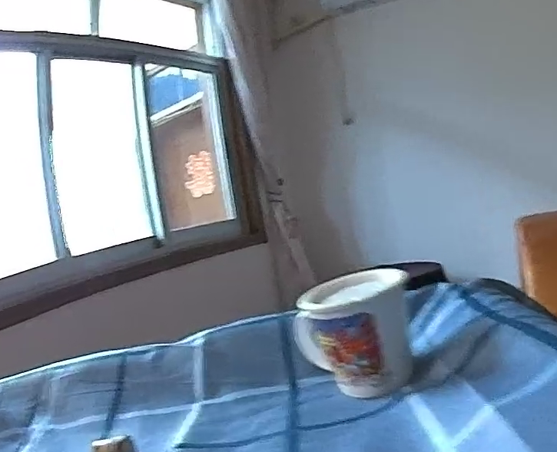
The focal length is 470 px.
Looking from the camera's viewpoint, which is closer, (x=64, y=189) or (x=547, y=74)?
(x=64, y=189)

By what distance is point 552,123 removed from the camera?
2.096 metres

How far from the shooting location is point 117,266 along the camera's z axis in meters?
1.847

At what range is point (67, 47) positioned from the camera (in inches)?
69.47

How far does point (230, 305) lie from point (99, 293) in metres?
0.787

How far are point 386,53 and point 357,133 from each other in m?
0.505

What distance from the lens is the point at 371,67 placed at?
259.6 centimetres

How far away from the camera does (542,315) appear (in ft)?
1.167

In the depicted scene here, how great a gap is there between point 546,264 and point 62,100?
6.151 ft

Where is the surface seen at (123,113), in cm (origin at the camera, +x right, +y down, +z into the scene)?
(-73.1, -55.2, 209.0)

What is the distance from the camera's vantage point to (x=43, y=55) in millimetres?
1679

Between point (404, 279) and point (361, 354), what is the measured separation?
0.076 meters

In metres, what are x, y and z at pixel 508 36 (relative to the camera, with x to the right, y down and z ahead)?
(1.113, -1.093, 2.173)

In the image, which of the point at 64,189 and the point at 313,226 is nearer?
the point at 64,189

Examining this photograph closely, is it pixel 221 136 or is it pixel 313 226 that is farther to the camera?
pixel 313 226

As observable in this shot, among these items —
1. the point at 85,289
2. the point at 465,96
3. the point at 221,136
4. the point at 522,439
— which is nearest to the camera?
the point at 522,439

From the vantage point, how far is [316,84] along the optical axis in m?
2.786

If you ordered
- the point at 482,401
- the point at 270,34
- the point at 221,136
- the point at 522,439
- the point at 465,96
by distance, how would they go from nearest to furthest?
the point at 522,439 < the point at 482,401 < the point at 465,96 < the point at 221,136 < the point at 270,34

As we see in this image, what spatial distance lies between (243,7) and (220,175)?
0.992 meters

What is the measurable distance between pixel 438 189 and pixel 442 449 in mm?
2354

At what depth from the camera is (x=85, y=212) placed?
1.853m

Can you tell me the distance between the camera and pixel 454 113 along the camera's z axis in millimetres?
2374

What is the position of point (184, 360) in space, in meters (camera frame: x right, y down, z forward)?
(-0.112, 0.148, 0.524)
